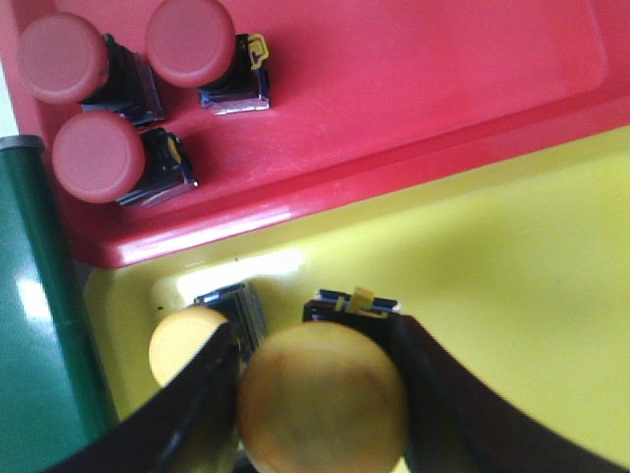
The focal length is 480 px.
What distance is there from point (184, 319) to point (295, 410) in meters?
0.115

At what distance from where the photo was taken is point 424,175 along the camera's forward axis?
238mm

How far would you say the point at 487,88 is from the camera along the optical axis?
26.4 cm

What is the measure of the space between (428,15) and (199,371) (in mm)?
244

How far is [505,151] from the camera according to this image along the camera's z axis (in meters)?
0.236

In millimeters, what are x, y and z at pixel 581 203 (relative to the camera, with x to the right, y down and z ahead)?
(145, -12, 263)

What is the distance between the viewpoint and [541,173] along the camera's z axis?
0.263 metres

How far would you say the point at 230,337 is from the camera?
103 mm

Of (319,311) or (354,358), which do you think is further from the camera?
(319,311)

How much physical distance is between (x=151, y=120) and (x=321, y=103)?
9.3 cm

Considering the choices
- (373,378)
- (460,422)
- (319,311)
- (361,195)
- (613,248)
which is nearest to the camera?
(460,422)

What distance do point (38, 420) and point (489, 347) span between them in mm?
223

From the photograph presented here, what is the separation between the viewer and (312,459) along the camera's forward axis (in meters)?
0.094

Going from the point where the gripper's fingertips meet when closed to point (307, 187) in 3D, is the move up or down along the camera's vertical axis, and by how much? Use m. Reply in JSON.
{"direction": "up", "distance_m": 0.051}

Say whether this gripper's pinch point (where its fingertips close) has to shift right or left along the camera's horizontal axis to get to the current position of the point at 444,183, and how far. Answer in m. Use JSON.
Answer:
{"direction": "right", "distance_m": 0.066}

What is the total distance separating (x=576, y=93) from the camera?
0.856 ft

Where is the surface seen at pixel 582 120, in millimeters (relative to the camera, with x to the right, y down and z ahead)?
(129, -50, 234)

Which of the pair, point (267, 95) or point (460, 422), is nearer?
point (460, 422)

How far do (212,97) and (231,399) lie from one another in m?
0.182

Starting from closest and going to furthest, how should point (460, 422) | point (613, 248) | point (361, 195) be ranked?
point (460, 422) → point (361, 195) → point (613, 248)

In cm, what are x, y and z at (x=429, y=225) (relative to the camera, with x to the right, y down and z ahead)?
(6.5, 0.0, 26.8)

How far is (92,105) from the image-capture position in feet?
0.771

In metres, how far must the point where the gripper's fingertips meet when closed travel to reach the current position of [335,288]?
0.156

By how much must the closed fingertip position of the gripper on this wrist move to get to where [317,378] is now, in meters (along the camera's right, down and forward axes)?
(-0.002, -0.001, -0.020)

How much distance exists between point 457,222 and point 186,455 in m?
0.225

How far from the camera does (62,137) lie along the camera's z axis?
20.2cm

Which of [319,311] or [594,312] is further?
[594,312]
